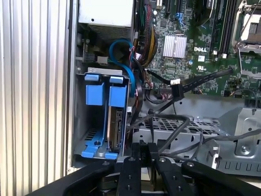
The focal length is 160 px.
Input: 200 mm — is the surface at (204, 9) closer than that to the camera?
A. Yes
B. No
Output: B
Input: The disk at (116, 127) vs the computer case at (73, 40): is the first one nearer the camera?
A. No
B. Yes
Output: A
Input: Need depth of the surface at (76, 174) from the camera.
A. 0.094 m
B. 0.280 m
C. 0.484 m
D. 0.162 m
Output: A
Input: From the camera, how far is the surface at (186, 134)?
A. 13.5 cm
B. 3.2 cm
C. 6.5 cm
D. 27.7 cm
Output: D
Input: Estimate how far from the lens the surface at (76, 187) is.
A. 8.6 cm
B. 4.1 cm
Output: A
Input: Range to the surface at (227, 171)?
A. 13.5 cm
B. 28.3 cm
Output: B
